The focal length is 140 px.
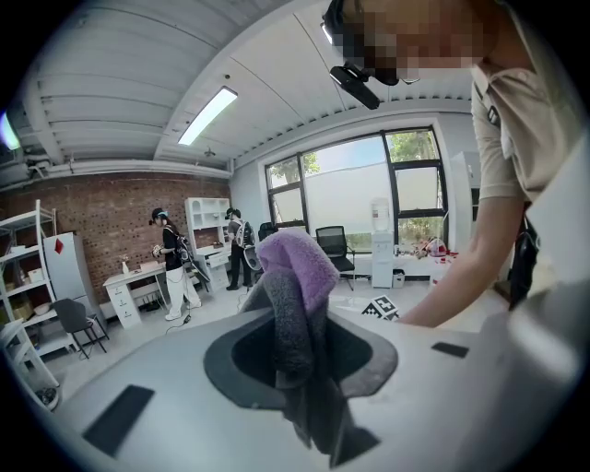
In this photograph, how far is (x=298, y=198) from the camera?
9.940 ft

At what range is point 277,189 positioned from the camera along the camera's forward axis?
10.493 ft

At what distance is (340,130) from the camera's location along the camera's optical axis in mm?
2015

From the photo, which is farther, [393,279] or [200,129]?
[393,279]

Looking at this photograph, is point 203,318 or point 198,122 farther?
point 203,318

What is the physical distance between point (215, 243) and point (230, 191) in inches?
61.24

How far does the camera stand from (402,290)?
1.676 m

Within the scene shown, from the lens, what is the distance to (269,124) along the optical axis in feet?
6.770

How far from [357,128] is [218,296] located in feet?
12.774

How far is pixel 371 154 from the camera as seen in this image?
2.149m

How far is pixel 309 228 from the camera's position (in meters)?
2.973

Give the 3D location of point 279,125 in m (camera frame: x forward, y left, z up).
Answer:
(2.144, 0.311, 2.061)

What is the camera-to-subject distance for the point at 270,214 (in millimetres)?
3377

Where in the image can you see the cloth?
[297, 277]

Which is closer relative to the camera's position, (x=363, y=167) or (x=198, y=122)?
(x=198, y=122)

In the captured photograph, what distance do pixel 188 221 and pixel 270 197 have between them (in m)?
1.962

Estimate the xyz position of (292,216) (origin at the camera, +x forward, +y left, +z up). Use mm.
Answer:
(3171, 91, 486)

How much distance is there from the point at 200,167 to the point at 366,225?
3.639 m
